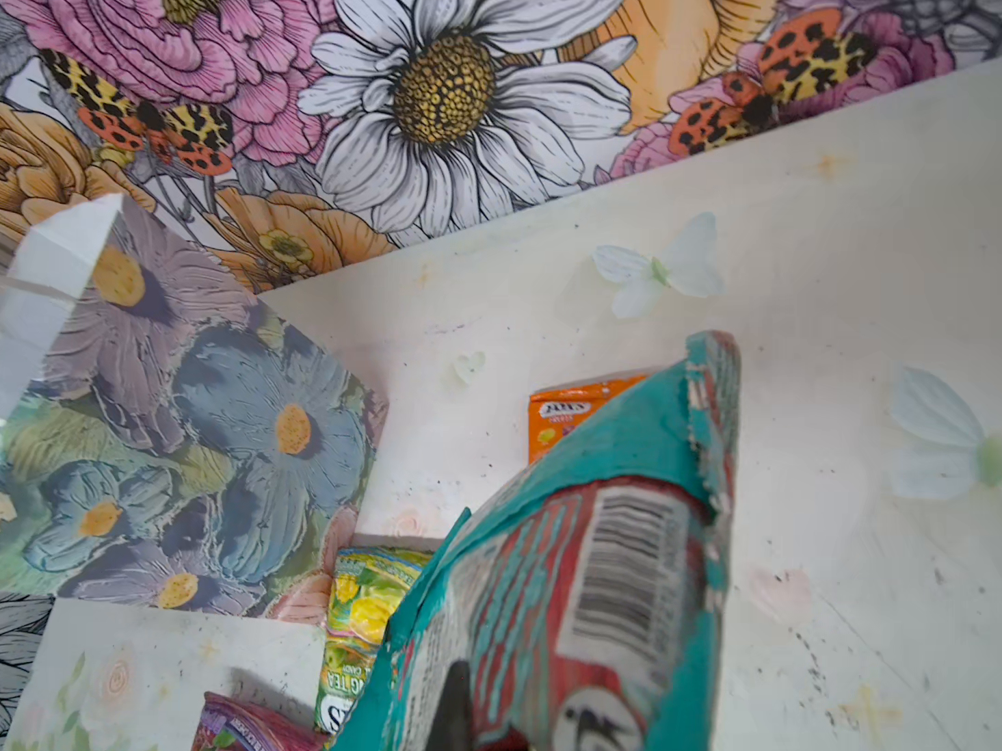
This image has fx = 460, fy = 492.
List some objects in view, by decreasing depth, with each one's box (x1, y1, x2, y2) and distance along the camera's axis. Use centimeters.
- orange candy box: [529, 371, 652, 464]; 37.3 cm
- yellow candy bag: [315, 548, 432, 734]; 36.8 cm

